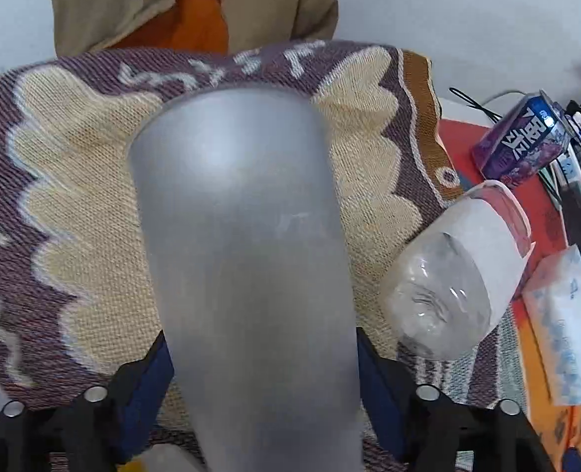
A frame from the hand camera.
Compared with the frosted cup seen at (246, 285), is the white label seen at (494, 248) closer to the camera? no
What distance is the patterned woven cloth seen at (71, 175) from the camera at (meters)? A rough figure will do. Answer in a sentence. The patterned woven cloth seen at (71, 175) appears at a camera distance of 0.14 m.
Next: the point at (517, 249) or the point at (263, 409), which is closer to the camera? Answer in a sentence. Between the point at (517, 249) and the point at (263, 409), the one more in the foreground is the point at (263, 409).
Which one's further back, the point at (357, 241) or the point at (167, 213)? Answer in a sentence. In terms of distance to the camera, between the point at (357, 241) and the point at (167, 213) the larger belongs to the point at (357, 241).
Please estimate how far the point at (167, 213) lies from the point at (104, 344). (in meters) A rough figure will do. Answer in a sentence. Between the point at (167, 213) and the point at (104, 344), the distance is 0.08 m.
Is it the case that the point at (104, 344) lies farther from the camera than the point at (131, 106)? no
